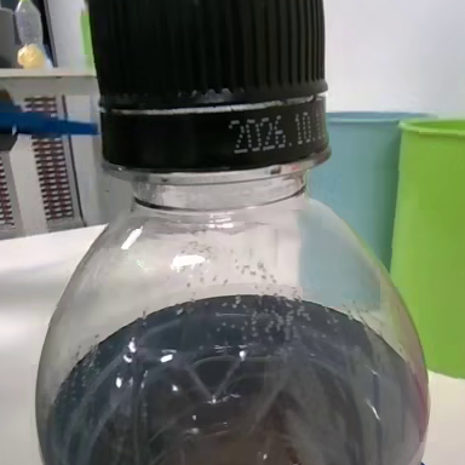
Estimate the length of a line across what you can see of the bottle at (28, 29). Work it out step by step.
Real size ~ 6.8 cm
Endpoints: (17, 30), (41, 29)
Size in pixels = sqrt((41 - 17)**2 + (30 - 29)**2) = 24 px
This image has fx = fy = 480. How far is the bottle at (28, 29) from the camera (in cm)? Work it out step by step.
Depth = focal length * real size / size in pixels = 480 * 6.8 / 24 = 136.0 cm
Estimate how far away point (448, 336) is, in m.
0.44
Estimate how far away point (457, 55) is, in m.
0.55
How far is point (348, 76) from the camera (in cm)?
71.9
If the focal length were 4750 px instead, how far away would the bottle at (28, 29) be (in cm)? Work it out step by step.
Depth = focal length * real size / size in pixels = 4750 * 6.8 / 24 = 1345.8 cm
